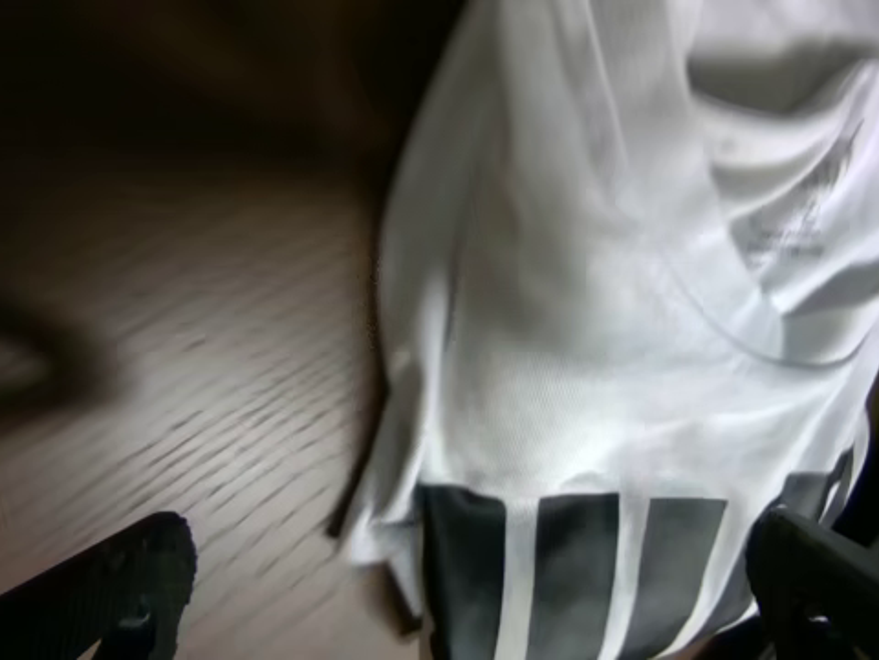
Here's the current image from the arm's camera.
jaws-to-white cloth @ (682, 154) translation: Right 4.2 centimetres, up 5.2 centimetres and forward 5.1 centimetres
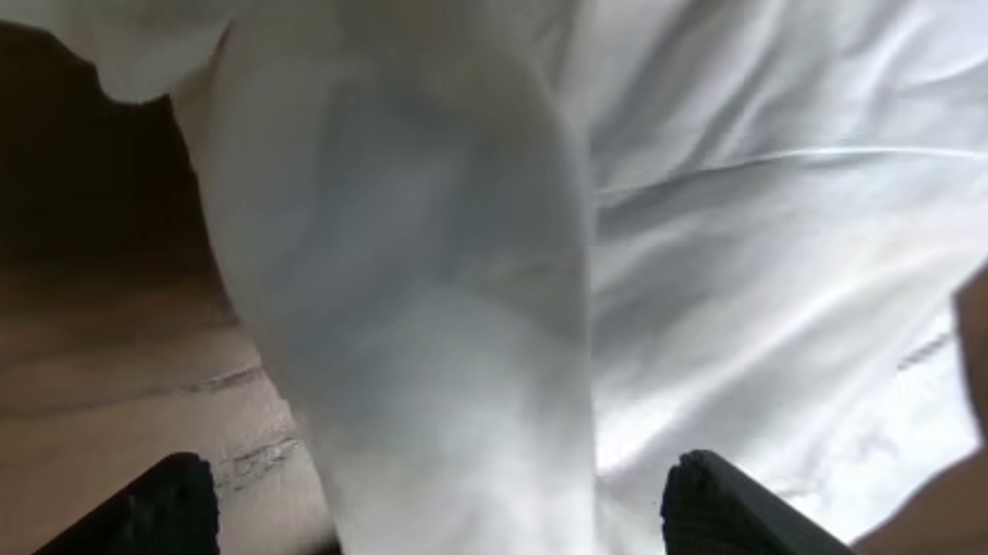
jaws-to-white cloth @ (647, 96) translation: Right 3.5 centimetres, up 3.4 centimetres and forward 5.5 centimetres
